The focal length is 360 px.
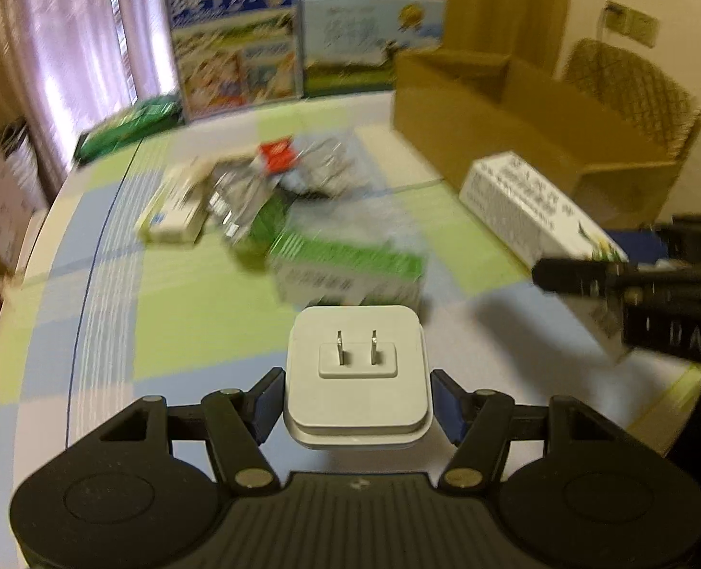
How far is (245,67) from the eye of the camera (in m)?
0.512

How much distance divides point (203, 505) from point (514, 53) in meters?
1.092

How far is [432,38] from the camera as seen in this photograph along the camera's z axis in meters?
0.554

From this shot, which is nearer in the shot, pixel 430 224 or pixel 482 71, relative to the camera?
pixel 430 224

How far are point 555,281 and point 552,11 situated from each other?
1054 mm

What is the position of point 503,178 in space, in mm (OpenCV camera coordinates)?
(78, -54, 166)

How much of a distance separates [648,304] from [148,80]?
164.5 cm

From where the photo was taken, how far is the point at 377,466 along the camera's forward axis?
210mm

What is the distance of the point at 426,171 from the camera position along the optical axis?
17.21 inches

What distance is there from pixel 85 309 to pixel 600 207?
50.3 cm

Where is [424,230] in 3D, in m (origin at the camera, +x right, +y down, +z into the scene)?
(0.076, -0.056, 0.363)

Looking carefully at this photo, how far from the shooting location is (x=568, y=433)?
67 millimetres

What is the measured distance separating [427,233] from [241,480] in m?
0.329

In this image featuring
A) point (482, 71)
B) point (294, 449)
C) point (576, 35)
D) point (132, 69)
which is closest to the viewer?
point (294, 449)

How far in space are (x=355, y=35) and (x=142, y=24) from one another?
1.099 meters

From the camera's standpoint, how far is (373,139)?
19.33 inches

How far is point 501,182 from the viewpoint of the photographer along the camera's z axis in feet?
0.538

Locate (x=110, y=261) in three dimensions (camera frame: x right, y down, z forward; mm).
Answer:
(-269, -27, 337)

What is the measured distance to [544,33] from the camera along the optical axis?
72.6 centimetres

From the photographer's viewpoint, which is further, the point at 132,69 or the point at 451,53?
the point at 132,69

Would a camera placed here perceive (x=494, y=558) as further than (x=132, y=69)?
No

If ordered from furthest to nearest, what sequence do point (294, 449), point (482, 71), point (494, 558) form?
1. point (482, 71)
2. point (294, 449)
3. point (494, 558)

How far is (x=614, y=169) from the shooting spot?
0.223 meters
